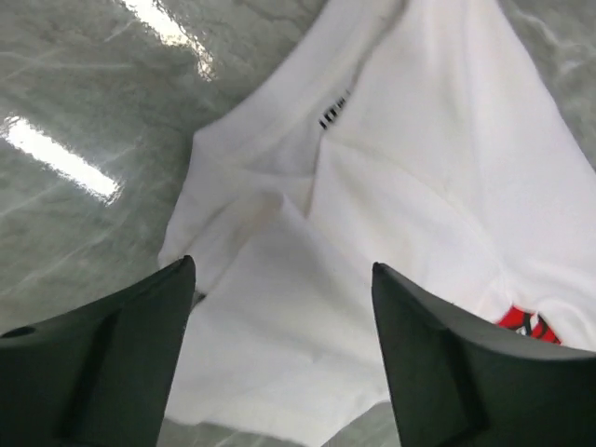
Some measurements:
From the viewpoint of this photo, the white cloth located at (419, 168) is 256 mm away.
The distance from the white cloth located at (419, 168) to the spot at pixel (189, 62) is 163 mm.
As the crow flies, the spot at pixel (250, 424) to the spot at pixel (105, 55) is 281 mm.
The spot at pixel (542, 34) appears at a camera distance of 247 mm.
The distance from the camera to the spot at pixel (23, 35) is 163 mm.
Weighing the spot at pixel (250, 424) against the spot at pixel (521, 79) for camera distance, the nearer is the spot at pixel (521, 79).
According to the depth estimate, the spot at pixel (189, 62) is 188 mm from the camera.
